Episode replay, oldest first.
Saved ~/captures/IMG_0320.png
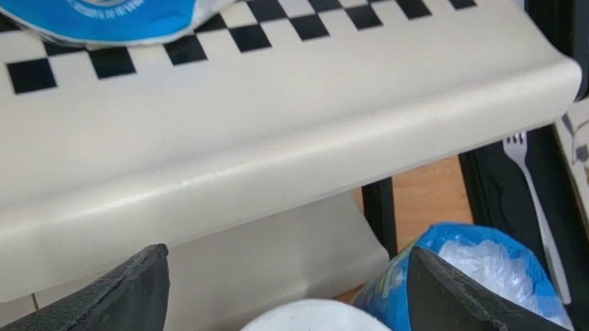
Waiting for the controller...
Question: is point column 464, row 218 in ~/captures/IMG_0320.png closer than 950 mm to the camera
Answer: Yes

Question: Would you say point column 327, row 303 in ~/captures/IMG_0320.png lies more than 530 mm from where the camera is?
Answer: No

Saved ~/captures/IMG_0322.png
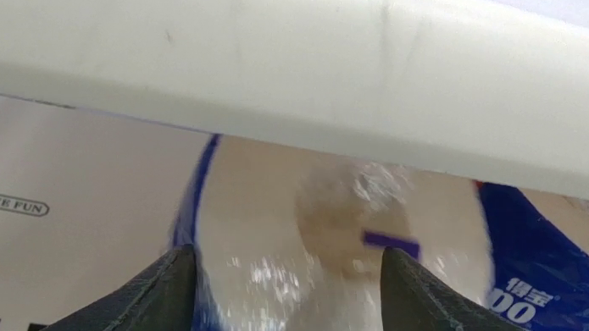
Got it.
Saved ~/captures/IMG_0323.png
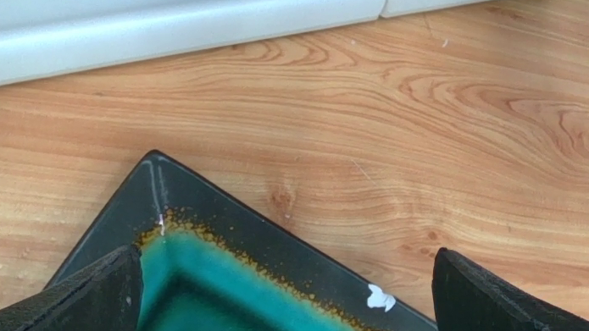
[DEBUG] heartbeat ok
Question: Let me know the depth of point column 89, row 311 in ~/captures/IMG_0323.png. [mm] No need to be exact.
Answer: 106 mm

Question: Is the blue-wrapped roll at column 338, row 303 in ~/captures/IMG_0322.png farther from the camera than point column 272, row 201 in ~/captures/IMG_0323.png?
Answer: No

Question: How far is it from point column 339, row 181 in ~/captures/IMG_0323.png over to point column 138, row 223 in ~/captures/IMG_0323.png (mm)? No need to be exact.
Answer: 116 mm

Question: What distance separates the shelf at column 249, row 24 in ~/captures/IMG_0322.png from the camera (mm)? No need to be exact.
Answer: 68 mm

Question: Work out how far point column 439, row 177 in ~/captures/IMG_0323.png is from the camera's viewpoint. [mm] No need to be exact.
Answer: 334 mm

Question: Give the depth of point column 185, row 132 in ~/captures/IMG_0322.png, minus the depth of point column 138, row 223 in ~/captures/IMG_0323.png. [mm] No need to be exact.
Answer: 113 mm

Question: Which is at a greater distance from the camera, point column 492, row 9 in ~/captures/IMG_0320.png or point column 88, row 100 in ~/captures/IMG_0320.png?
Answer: Point column 492, row 9 in ~/captures/IMG_0320.png

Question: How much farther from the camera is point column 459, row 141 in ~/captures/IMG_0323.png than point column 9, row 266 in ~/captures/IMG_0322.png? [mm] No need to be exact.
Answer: 84 mm

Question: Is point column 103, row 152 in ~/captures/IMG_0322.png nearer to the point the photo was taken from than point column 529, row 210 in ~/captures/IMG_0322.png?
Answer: No

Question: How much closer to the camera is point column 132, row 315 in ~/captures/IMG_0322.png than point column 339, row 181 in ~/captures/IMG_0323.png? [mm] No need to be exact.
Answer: 224 mm

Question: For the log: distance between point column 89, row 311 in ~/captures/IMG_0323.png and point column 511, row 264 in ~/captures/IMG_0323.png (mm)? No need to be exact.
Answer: 283 mm

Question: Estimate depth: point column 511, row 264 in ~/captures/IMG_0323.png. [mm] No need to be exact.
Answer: 330 mm

